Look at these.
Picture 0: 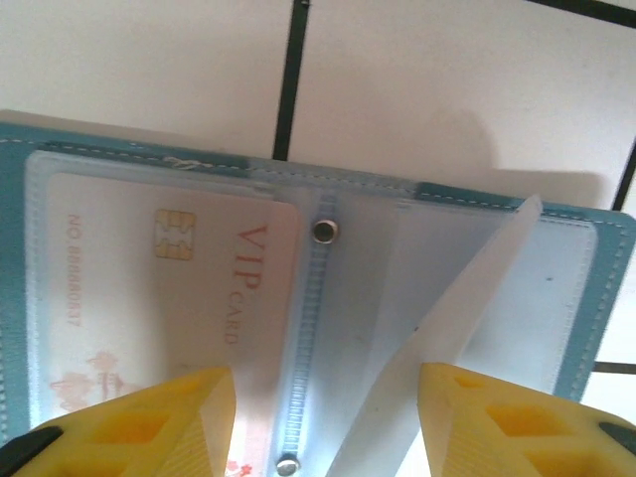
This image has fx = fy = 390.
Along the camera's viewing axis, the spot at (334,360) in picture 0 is 10.6 centimeters out.
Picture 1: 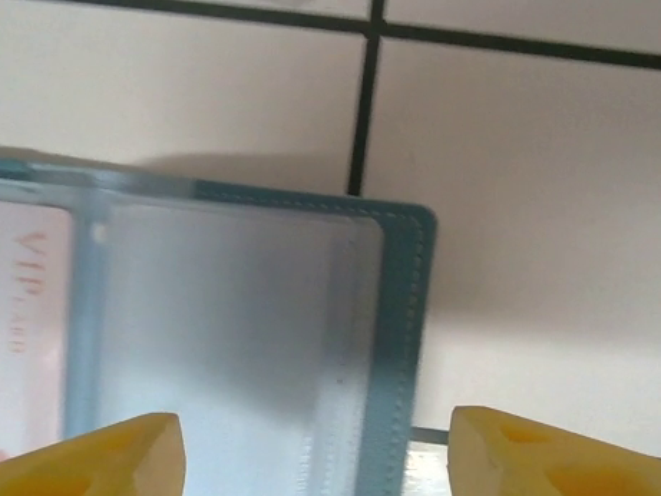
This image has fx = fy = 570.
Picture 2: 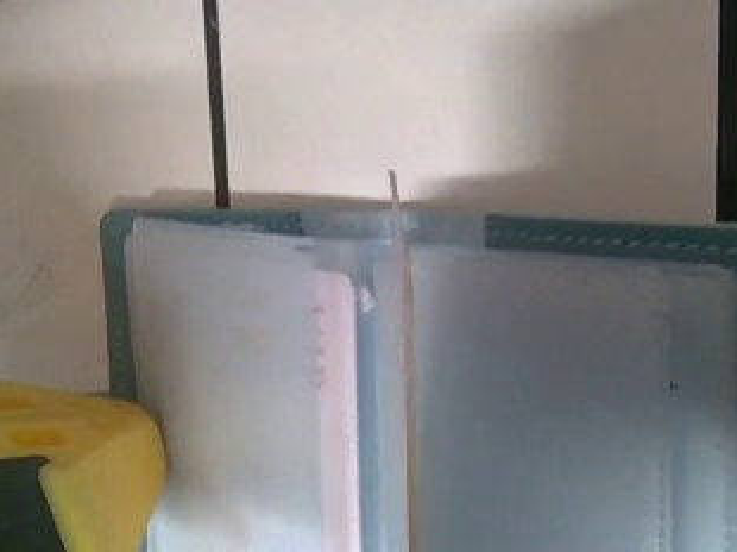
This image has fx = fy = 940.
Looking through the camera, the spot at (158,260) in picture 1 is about 14.0 centimeters away.
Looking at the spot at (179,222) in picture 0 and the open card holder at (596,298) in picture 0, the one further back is the open card holder at (596,298) in picture 0.
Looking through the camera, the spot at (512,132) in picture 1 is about 14.0 centimeters away.
